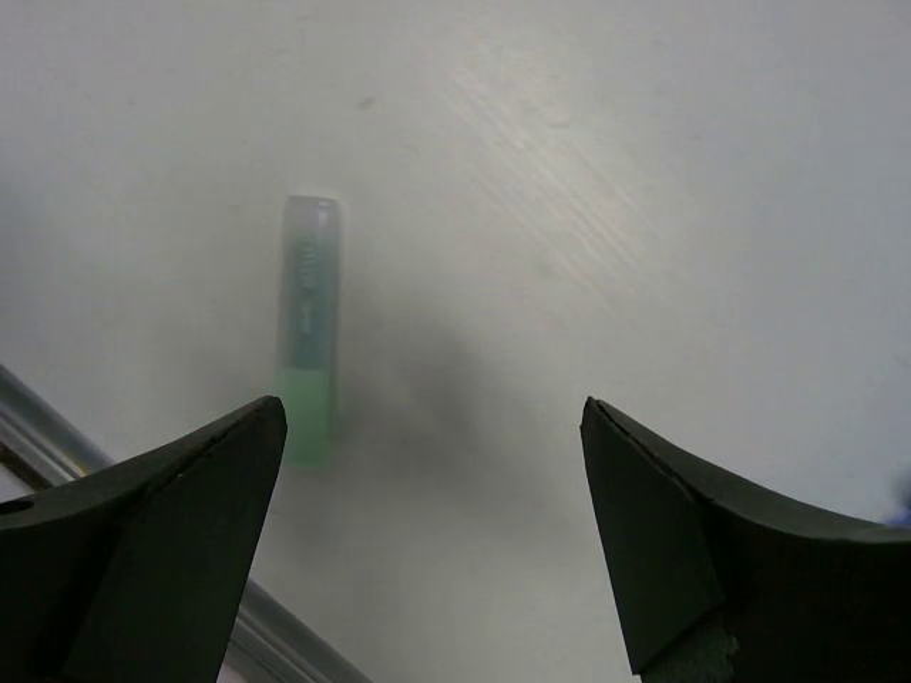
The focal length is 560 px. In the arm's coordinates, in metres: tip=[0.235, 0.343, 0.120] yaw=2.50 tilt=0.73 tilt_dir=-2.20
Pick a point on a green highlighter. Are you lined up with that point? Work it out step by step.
Green highlighter: pixel (311, 242)
Spot straight below the gripper: (445, 352)
Error right in the image ≈ -0.057 m
Error up in the image ≈ 0.048 m
Image right, in the arm's axes = (cos(yaw), sin(yaw)) = (cos(2.50), sin(2.50)) = (-0.801, 0.598)
Image up, in the arm's axes = (-sin(yaw), cos(yaw)) = (-0.598, -0.801)
Move = error right × image right + error up × image up = -0.057 × (-0.801, 0.598) + 0.048 × (-0.598, -0.801) = (0.017, -0.073) m
New position = tip + move = (0.235, 0.343) + (0.017, -0.073) = (0.252, 0.270) m
Length of the move = √(0.017² + (-0.073)²) = 0.075 m
Lined up (within 0.02 m)? 0.075 ≥ 0.02, so no
